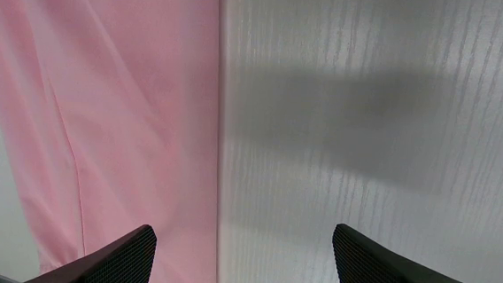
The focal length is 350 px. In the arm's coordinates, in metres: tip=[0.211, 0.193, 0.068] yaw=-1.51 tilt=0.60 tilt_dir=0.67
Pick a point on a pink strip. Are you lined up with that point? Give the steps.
Pink strip: pixel (120, 90)
Going straight down, the gripper lands at: (281, 184)
Offset right in the image ≈ -0.103 m
Offset up in the image ≈ 0.049 m
Image right, in the arm's axes = (cos(yaw), sin(yaw)) = (cos(-1.51), sin(-1.51)) = (0.061, -0.998)
Image up, in the arm's axes = (-sin(yaw), cos(yaw)) = (0.998, 0.061)
Move = offset right * image right + offset up * image up = -0.103 * (0.061, -0.998) + 0.049 * (0.998, 0.061) = (0.043, 0.106) m
Goal = tip + move = (0.211, 0.193) + (0.043, 0.106) = (0.254, 0.299) m
Distance to move = sqrt(0.043^2 + 0.106^2) = 0.114 m
Lined up (within 0.02 m)? 0.114 >= 0.02, so no
